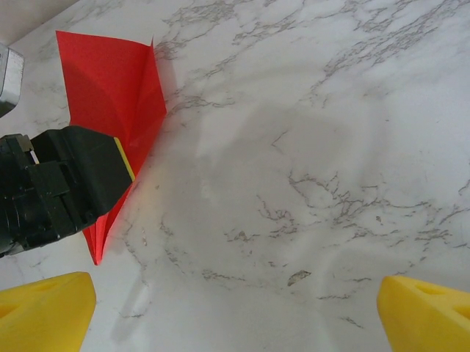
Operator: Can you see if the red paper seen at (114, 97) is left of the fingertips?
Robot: yes
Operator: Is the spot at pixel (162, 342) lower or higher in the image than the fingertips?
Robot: lower
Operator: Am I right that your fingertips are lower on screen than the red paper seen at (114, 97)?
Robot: yes
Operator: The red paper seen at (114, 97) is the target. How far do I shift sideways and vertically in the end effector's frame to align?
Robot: left by 10.7 centimetres / up by 3.2 centimetres
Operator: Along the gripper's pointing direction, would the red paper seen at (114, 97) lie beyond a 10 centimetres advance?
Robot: yes
